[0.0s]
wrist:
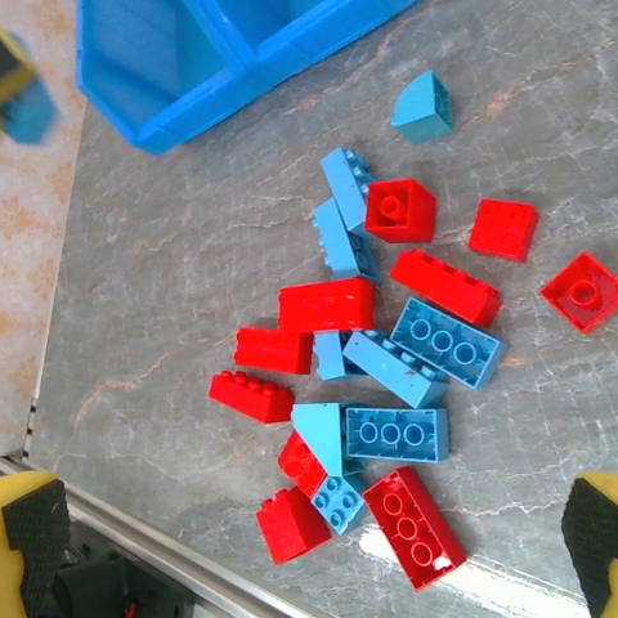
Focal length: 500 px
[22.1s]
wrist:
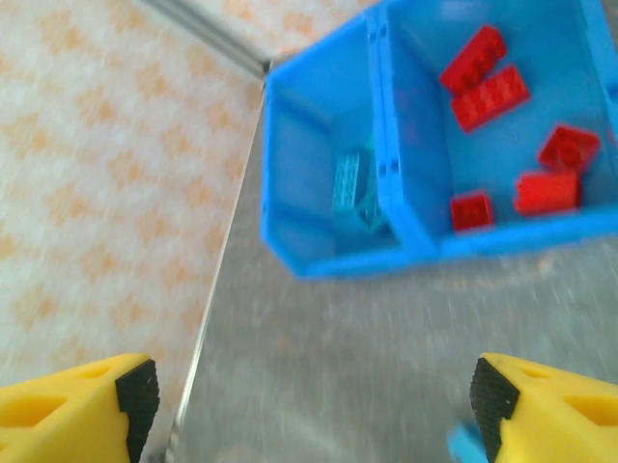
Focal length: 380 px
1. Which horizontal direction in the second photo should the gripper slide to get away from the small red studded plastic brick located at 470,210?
left
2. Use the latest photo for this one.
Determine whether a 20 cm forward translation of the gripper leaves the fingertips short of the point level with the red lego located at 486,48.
yes
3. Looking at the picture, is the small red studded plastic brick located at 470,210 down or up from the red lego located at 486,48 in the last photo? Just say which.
down
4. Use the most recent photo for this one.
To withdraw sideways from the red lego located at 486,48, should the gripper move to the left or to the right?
left
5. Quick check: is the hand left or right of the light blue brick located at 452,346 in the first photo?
left
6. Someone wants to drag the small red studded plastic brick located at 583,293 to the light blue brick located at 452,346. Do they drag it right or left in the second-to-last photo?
left
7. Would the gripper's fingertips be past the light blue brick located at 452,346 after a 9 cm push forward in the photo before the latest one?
no
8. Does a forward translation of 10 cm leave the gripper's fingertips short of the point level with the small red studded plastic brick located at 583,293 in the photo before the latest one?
yes
